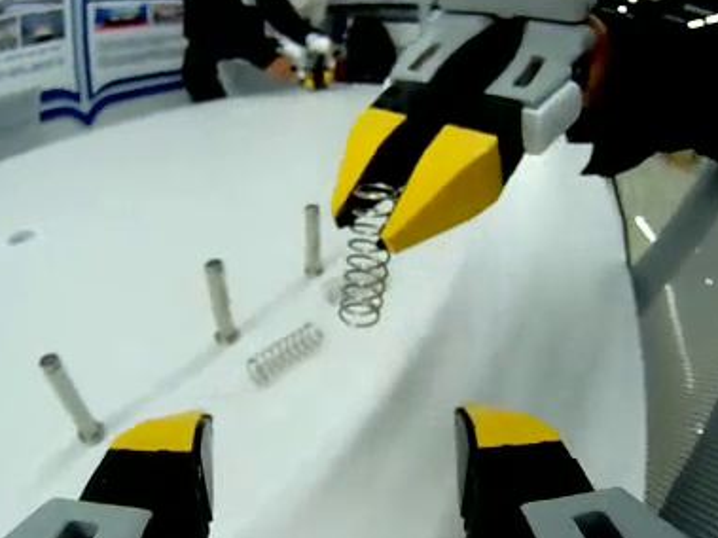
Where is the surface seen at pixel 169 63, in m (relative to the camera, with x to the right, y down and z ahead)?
(-1.175, -1.270, 2.075)

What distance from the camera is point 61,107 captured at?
156.2 cm

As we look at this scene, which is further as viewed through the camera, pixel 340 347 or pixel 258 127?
pixel 258 127

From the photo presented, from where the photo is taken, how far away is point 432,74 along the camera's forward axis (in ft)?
0.492

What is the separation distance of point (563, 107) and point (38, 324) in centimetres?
35.5

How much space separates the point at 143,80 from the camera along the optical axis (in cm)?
196.1

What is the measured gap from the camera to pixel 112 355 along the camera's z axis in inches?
8.92

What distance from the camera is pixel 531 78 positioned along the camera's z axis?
0.441 feet

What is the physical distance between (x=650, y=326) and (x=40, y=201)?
74.3cm

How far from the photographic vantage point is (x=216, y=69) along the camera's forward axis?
1.255 m

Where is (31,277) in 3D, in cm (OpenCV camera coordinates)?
(-30.3, 1.7, 28.5)

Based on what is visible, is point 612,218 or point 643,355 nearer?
point 643,355

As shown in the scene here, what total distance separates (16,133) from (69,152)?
3.458 ft

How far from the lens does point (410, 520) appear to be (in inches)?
6.12

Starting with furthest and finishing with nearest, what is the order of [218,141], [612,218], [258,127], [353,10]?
1. [353,10]
2. [258,127]
3. [218,141]
4. [612,218]

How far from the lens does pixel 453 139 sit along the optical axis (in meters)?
0.123

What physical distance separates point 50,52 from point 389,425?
227.1cm

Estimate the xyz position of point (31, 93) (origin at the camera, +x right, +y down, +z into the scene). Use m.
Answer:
(-1.383, -0.709, 1.162)

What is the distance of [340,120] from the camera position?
90.6cm

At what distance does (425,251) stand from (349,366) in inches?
6.38

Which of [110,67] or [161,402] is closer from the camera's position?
[161,402]

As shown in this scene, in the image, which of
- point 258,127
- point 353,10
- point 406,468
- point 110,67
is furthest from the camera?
point 353,10

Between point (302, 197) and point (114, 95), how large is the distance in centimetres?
209.2
